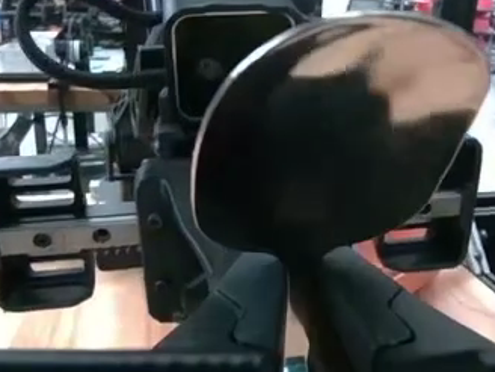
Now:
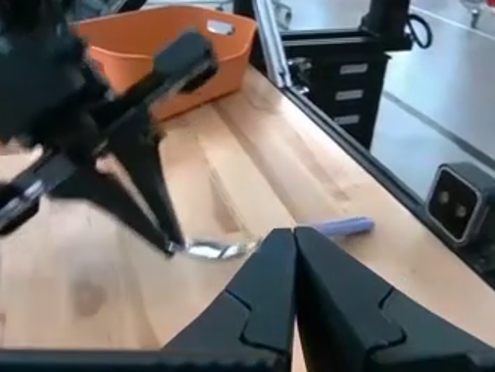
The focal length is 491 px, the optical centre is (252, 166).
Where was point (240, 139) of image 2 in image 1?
hidden
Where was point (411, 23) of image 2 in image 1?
out of view
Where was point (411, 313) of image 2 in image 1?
on the gripper
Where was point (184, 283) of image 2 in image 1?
out of view
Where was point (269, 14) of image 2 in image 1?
hidden
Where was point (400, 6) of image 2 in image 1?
out of view
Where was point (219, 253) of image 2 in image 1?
out of view
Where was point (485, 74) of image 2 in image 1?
out of view
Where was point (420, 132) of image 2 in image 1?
out of view
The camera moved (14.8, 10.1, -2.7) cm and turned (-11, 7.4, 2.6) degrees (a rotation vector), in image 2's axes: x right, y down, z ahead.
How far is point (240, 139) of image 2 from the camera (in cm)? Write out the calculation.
In image 1: hidden, so can't triangulate
Depth: about 48.8 cm
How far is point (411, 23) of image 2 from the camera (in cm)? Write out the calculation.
In image 1: out of view, so can't triangulate
Depth: about 76.5 cm
